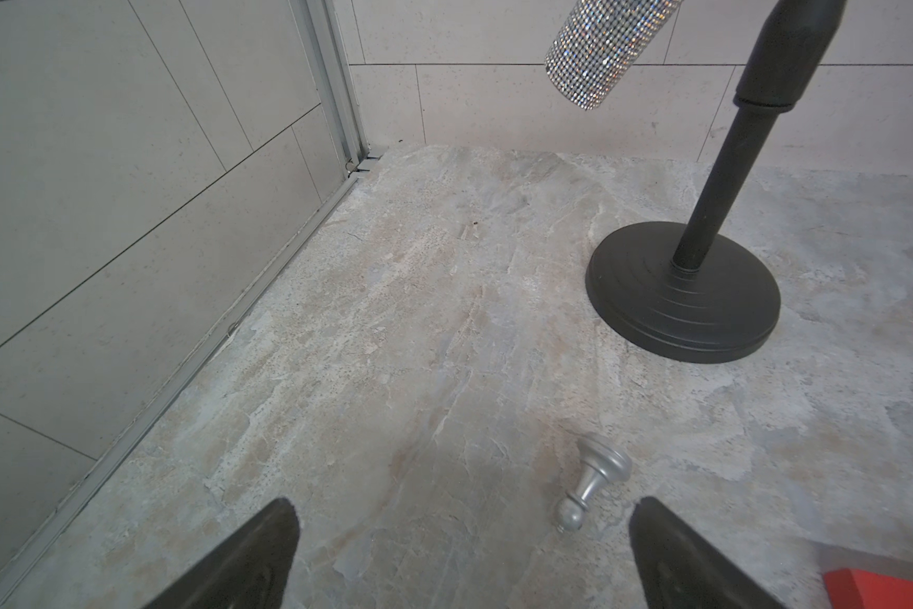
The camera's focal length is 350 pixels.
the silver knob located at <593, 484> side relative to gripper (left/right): right
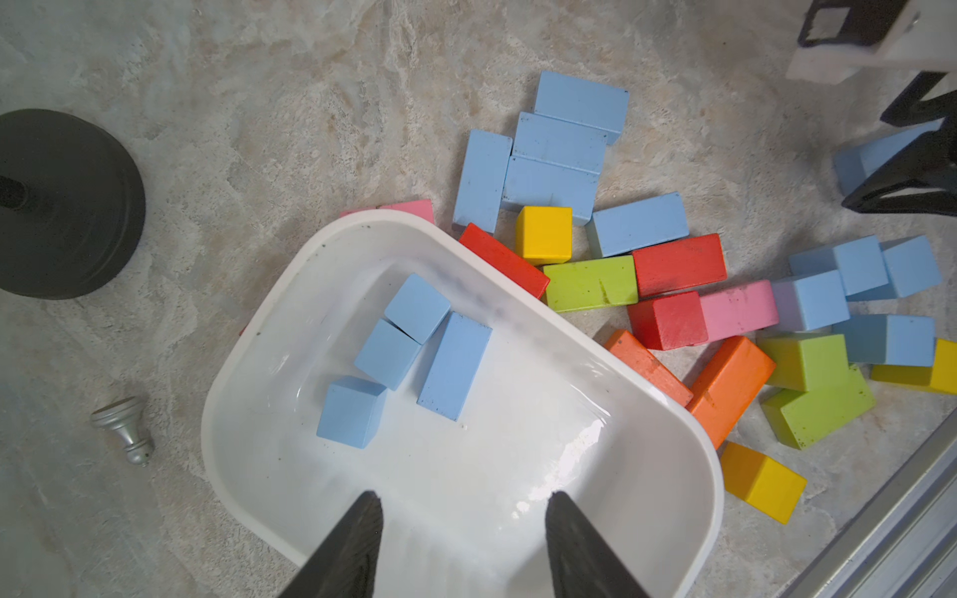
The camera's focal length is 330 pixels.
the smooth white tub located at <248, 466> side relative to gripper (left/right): left
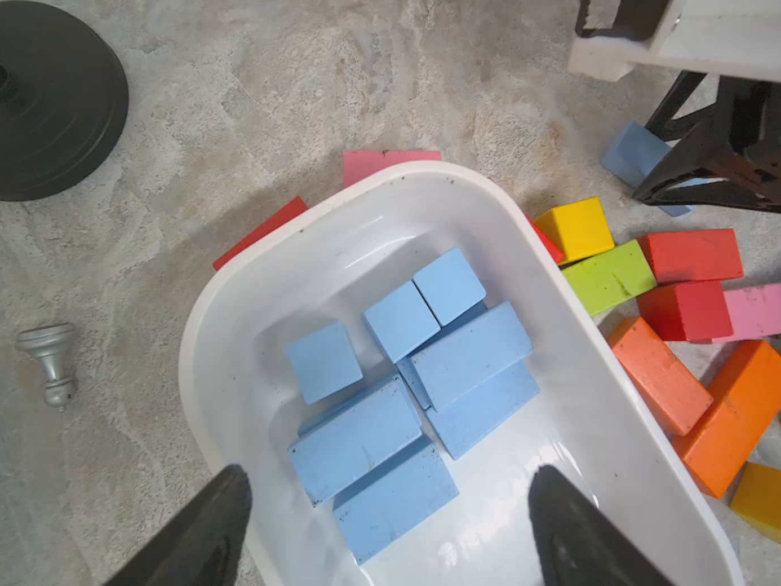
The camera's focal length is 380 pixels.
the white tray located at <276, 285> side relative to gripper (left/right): left
